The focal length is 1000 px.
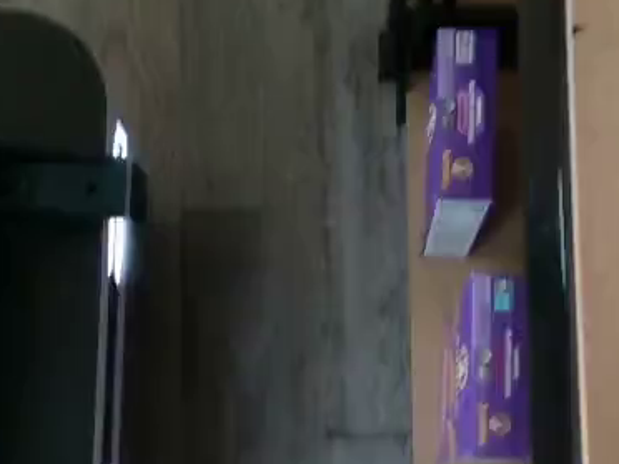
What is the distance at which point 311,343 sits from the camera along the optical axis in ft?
3.364

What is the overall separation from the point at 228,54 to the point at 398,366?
1.261 ft

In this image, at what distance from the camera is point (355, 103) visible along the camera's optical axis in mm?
1092

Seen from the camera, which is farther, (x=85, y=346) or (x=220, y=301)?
(x=220, y=301)

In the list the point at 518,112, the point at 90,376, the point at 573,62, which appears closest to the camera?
the point at 573,62

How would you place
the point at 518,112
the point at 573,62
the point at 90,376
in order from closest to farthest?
the point at 573,62 < the point at 90,376 < the point at 518,112

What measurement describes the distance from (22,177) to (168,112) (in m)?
0.414

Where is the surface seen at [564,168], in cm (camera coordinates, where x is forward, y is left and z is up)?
(31.3, -8.0, 2.0)

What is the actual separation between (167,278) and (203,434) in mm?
166

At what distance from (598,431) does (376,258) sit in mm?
766

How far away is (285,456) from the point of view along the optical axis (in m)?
0.996

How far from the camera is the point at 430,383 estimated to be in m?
0.943

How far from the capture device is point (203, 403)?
101.2 centimetres

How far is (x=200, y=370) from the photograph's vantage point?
3.352ft

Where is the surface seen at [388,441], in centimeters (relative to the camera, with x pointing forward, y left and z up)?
(99.7, -7.9, -21.1)

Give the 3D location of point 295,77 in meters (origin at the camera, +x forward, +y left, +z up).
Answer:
(1.102, 0.015, 0.166)

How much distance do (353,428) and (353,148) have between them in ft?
0.975

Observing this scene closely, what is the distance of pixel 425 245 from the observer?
0.938 metres

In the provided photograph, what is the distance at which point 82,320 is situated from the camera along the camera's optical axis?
2.274 ft

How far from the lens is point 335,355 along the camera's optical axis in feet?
3.352

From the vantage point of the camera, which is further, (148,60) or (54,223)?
(148,60)

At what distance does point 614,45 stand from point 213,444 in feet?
2.509

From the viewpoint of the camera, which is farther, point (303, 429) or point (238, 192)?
point (238, 192)
